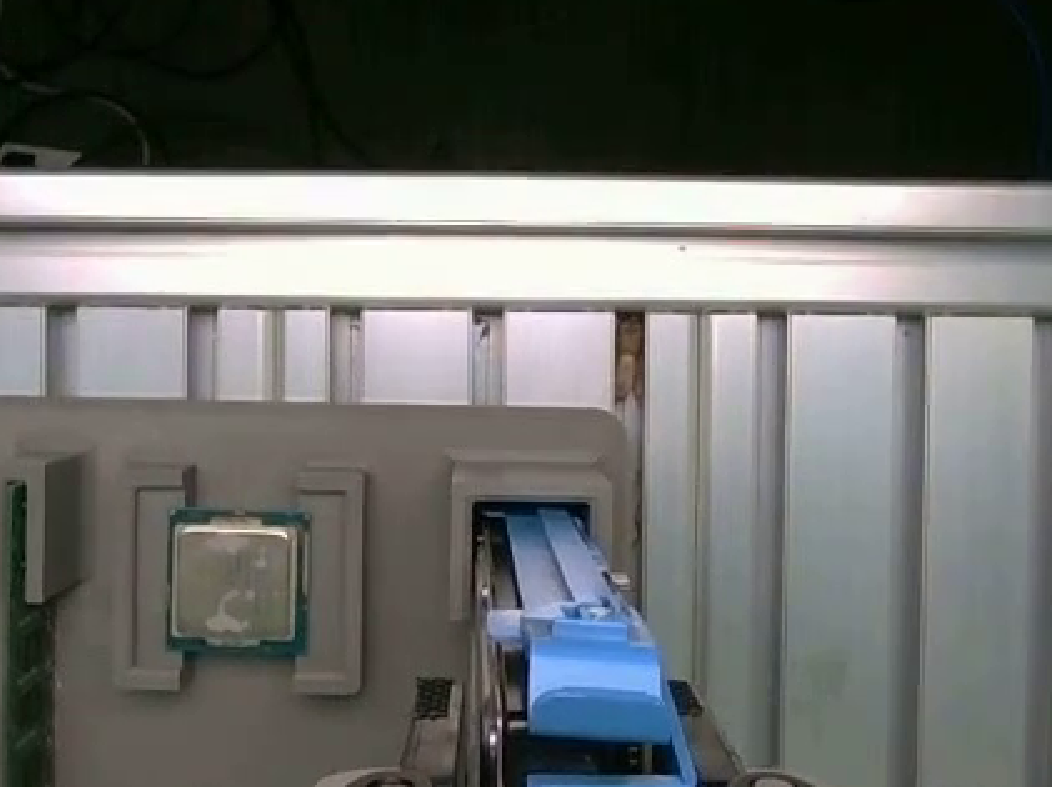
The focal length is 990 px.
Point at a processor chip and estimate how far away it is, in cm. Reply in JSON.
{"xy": [238, 563], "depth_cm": 25.6}
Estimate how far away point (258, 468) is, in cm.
26.6
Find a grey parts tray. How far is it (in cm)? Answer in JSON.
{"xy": [153, 723], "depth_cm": 26.7}
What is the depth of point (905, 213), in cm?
27.7
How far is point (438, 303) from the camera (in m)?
0.278
